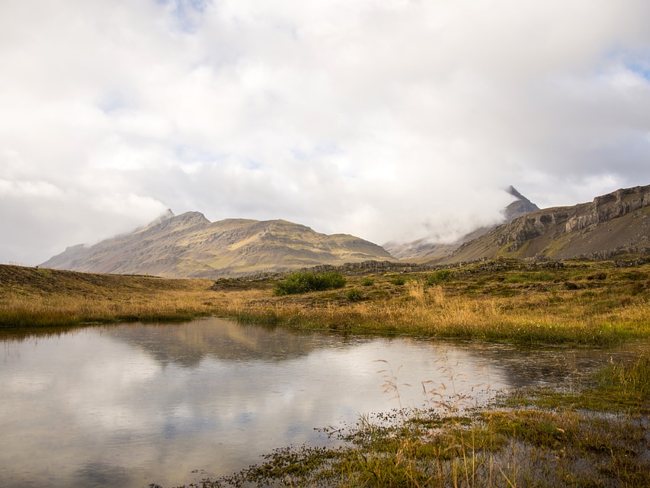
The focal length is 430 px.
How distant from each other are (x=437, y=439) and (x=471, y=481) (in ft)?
4.30

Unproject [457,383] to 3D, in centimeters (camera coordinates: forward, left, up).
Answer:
(1052, -330, -346)

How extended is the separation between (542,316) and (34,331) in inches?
930

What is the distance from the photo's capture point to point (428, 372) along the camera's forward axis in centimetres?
1151

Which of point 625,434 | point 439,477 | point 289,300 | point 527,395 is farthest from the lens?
point 289,300

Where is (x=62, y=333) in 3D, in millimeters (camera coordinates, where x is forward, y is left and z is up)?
(19280, 11632, -3993)

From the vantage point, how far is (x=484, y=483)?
5.09m

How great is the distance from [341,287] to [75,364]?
43358 mm

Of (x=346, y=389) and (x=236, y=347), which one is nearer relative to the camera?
(x=346, y=389)

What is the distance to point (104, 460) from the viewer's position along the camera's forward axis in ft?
20.5

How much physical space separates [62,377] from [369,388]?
7808 mm

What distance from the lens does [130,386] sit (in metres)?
10.4

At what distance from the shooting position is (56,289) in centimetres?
3874

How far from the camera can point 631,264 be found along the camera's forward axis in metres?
55.4

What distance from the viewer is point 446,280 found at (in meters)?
47.4

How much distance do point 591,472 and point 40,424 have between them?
869 centimetres

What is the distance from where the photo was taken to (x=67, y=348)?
15464 mm

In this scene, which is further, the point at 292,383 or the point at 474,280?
the point at 474,280

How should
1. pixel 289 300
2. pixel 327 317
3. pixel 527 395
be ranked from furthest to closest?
pixel 289 300 → pixel 327 317 → pixel 527 395

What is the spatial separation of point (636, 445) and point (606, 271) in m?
40.9

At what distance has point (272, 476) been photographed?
5651 millimetres

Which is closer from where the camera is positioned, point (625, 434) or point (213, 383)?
point (625, 434)

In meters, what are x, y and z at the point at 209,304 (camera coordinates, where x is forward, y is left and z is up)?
(35.26, 9.41, -4.99)
